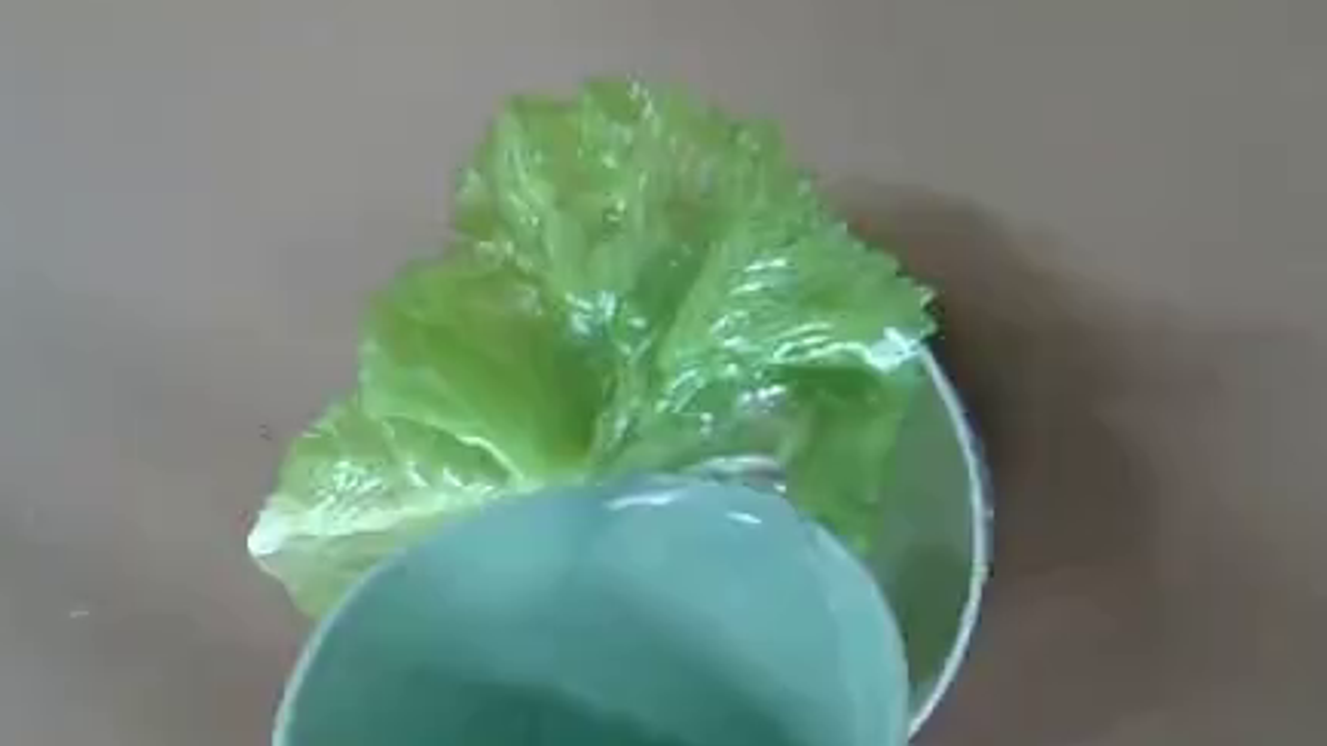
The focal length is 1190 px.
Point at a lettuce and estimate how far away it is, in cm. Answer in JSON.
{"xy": [609, 325], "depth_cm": 24.1}
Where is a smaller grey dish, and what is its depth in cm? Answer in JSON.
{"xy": [943, 551], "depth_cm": 21.9}
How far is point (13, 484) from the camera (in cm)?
43.7
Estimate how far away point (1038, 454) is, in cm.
25.4
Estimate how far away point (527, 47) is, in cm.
31.1
